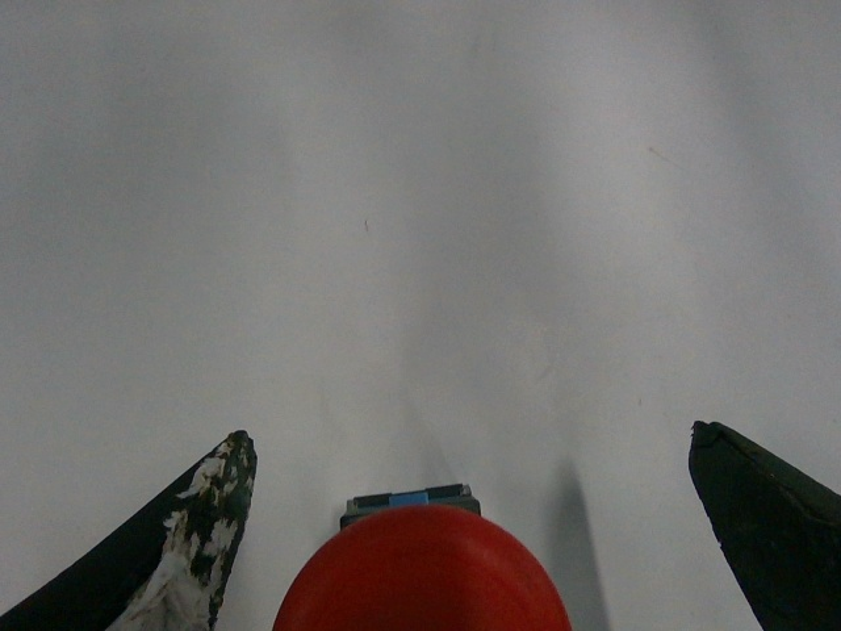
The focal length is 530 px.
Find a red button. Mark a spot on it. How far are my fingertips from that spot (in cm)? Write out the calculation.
Where the fingertips would meet: pixel (480, 445), depth: about 10.0 cm
Red button: pixel (423, 572), depth: about 6.7 cm
Ahead = object depth - fingertip depth = 6.7 - 10.0 = -3.3 cm
Right of the fingertips: about -1.0 cm
Down from the fingertips: about 0.9 cm
Straight-line distance = sqrt(ahead^2 + right^2 + down^2) = sqrt((-3.3)^2 + (-1.0)^2 + 0.9^2) = 3.6 cm
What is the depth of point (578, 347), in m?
0.144
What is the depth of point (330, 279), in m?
0.149
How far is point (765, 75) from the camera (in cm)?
17.5
